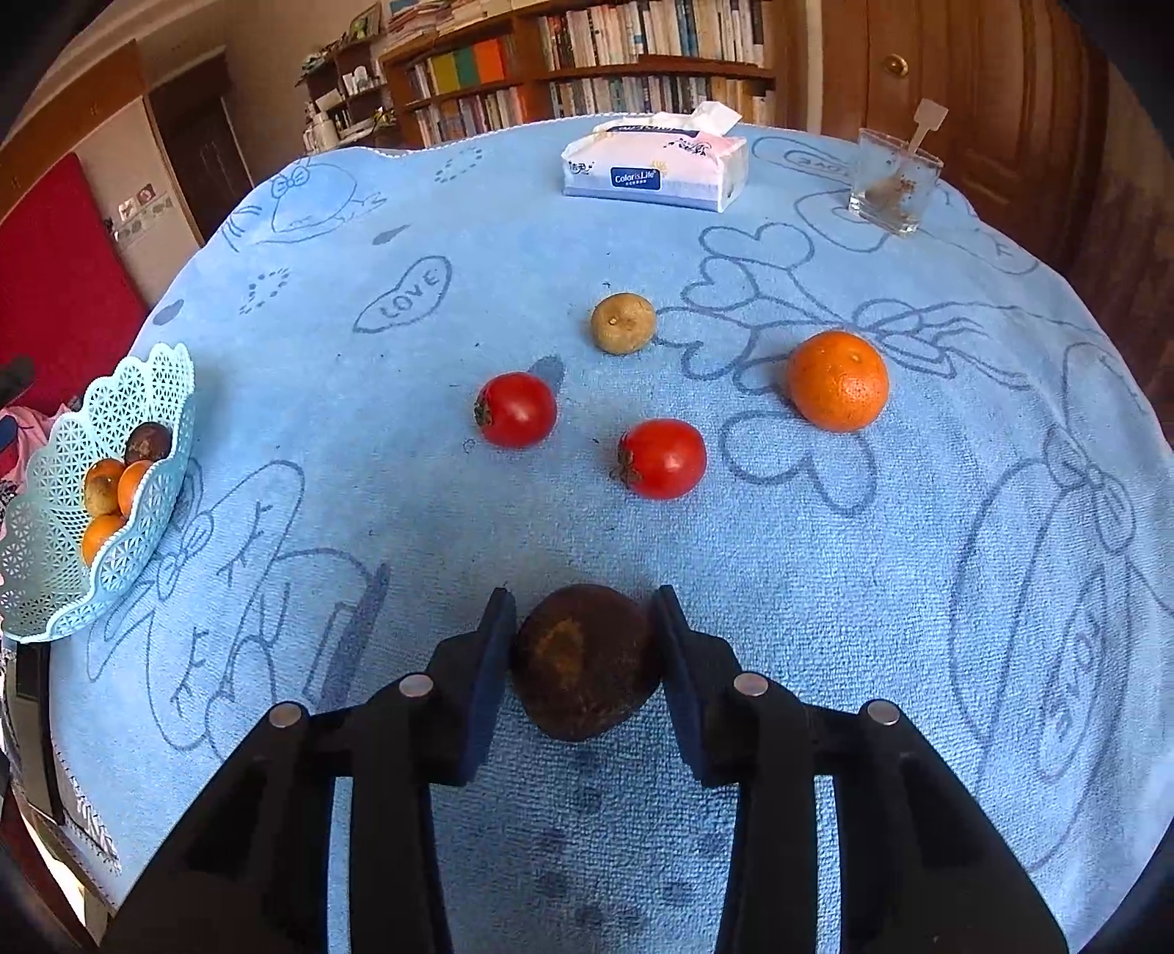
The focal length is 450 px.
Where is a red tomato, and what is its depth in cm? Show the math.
Pixel: (515, 409)
Edges: (474, 410), (556, 410)
Apparent span = 556 − 474 = 82 px
Real span ≈ 2.9 cm
Distance from the camera = focal length × real span / apparent span = 450 × 2.9 / 82 = 15.9 cm
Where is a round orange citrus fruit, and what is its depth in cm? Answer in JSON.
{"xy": [837, 379], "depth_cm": 13.5}
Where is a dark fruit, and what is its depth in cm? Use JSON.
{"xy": [585, 657], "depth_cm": 9.8}
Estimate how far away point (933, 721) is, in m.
0.090
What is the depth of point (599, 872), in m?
0.081
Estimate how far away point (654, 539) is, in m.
0.139
